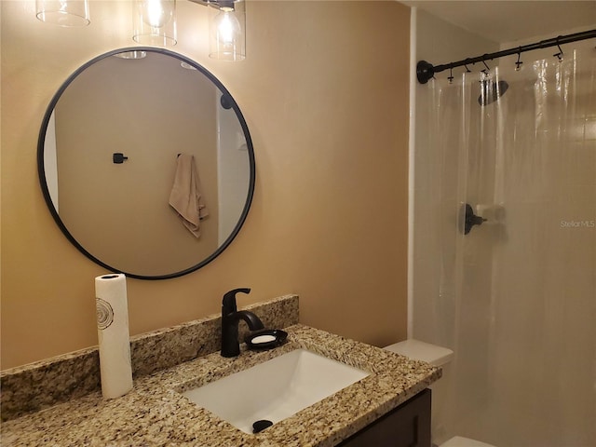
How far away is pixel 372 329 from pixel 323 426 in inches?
45.0

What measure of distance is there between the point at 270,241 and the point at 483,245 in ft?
4.10

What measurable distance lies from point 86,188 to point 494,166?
1.81m

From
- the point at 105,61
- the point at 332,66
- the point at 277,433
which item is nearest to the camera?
the point at 277,433

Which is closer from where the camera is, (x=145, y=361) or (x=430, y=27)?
(x=145, y=361)

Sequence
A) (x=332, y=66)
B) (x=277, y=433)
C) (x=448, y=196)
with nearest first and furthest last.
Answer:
1. (x=277, y=433)
2. (x=332, y=66)
3. (x=448, y=196)

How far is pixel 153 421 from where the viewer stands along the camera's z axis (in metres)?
0.96

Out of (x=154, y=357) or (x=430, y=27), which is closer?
(x=154, y=357)

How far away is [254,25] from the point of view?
1468 millimetres

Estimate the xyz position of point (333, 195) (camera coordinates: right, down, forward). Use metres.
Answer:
(0.15, -0.12, 1.79)

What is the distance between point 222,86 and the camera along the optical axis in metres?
1.37

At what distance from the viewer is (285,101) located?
1582 mm

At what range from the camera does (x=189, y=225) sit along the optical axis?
1326 millimetres

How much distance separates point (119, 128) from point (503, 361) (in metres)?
2.09

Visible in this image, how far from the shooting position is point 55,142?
1.06m

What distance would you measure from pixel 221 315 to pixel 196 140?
0.57 meters

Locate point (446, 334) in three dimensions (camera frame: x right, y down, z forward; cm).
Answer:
(78, 58, 222)

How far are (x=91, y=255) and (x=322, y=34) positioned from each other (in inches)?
47.7

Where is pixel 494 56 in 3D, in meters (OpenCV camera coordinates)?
(0.87, -0.74, 1.89)

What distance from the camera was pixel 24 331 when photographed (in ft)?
3.37

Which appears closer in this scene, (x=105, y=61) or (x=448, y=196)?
(x=105, y=61)

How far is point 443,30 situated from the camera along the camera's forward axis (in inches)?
90.3

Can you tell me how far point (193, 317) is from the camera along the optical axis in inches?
53.2
